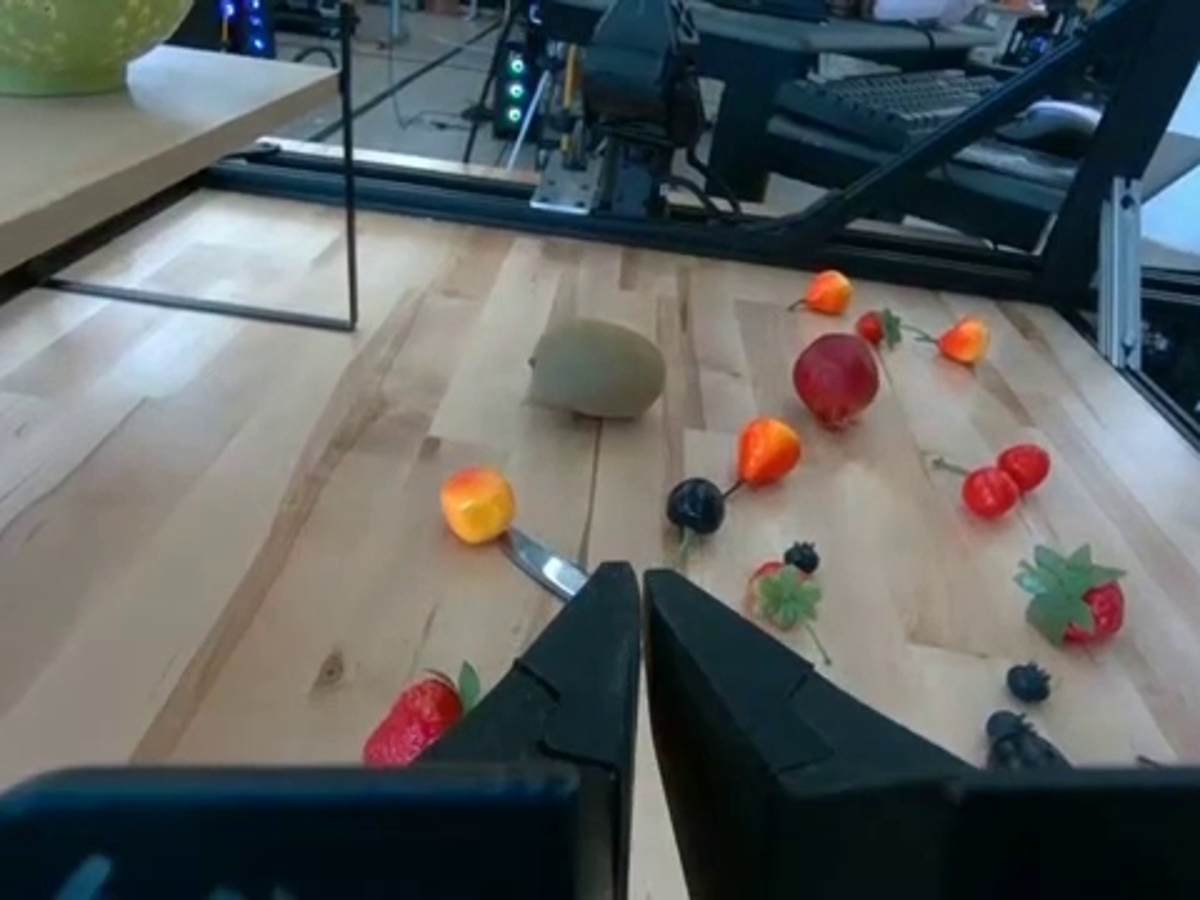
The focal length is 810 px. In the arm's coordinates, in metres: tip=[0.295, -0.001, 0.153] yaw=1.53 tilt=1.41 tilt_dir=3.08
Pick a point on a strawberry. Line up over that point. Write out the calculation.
Strawberry: pixel (1078, 601)
Going straight down, the gripper lands: below the image
Error right in the image ≈ 0.212 m
Error up in the image ≈ 0.169 m
Image right, in the arm's axes = (cos(yaw), sin(yaw)) = (cos(1.53), sin(1.53)) = (0.041, 0.999)
Image up, in the arm's axes = (-sin(yaw), cos(yaw)) = (-0.999, 0.041)
Move = error right × image right + error up × image up = 0.212 × (0.041, 0.999) + 0.169 × (-0.999, 0.041) = (-0.160, 0.219) m
New position = tip + move = (0.295, -0.001) + (-0.160, 0.219) = (0.135, 0.218) m
Distance to move = √((-0.160)² + 0.219²) = 0.271 m
Already lined up (within 0.02 m)? 0.271 ≥ 0.02, so no
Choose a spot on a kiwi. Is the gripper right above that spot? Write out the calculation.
Kiwi: pixel (596, 361)
Going straight down, the gripper lands: below the image
Error right in the image ≈ 0.016 m
Error up in the image ≈ 0.304 m
Image right, in the arm's axes = (cos(yaw), sin(yaw)) = (cos(1.53), sin(1.53)) = (0.041, 0.999)
Image up, in the arm's axes = (-sin(yaw), cos(yaw)) = (-0.999, 0.041)
Move = error right × image right + error up × image up = 0.016 × (0.041, 0.999) + 0.304 × (-0.999, 0.041) = (-0.303, 0.028) m
New position = tip + move = (0.295, -0.001) + (-0.303, 0.028) = (-0.008, 0.027) m
Distance to move = √((-0.303)² + 0.028²) = 0.304 m
Lined up (within 0.02 m)? 0.304 ≥ 0.02, so no
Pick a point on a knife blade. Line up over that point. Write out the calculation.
Knife blade: pixel (551, 571)
Going straight down, the gripper lands: below the image
Error right in the image ≈ 0.000 m
Error up in the image ≈ 0.180 m
Image right, in the arm's axes = (cos(yaw), sin(yaw)) = (cos(1.53), sin(1.53)) = (0.041, 0.999)
Image up, in the arm's axes = (-sin(yaw), cos(yaw)) = (-0.999, 0.041)
Move = error right × image right + error up × image up = 0.000 × (0.041, 0.999) + 0.180 × (-0.999, 0.041) = (-0.180, 0.007) m
New position = tip + move = (0.295, -0.001) + (-0.180, 0.007) = (0.115, 0.006) m
Distance to move = √((-0.180)² + 0.007²) = 0.180 m
Already lined up (within 0.02 m)? 0.180 ≥ 0.02, so no
